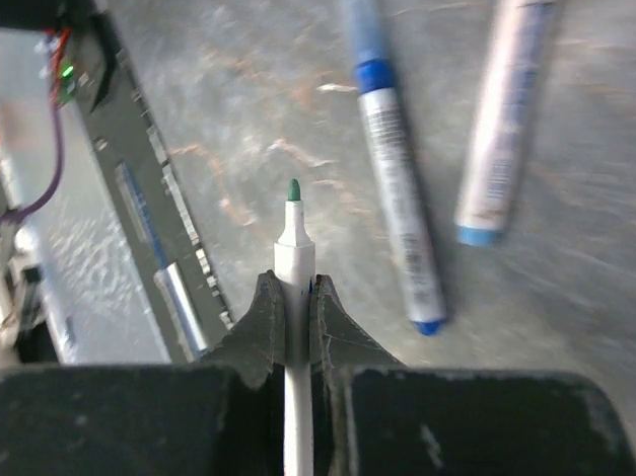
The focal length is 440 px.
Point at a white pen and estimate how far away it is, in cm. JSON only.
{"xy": [294, 245], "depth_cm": 12.2}
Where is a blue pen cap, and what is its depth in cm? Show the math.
Pixel: (363, 27)
Opposite edges: (346, 28), (380, 21)
Size in pixels = √((380 - 346)² + (28 - 21)²) = 35 px
Real size ≈ 1.4 cm
Distance from the camera = focal length · real size / size in pixels = 440 · 1.4 / 35 = 17.6 cm
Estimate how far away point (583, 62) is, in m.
0.119
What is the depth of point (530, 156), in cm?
13.4
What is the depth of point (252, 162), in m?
0.237
